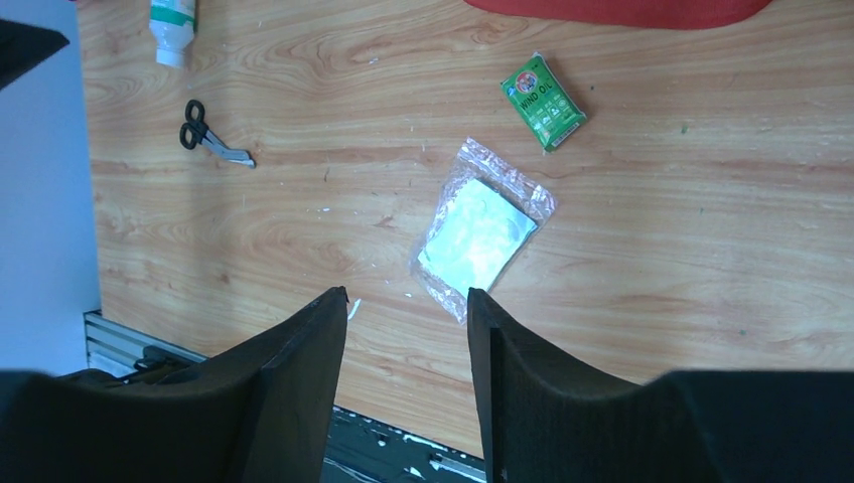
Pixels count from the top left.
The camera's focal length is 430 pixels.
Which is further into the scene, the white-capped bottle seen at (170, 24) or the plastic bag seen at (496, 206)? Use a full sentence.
Of the white-capped bottle seen at (170, 24) and the plastic bag seen at (496, 206), the more distant from the viewpoint is the white-capped bottle.

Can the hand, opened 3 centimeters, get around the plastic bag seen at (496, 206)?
No.

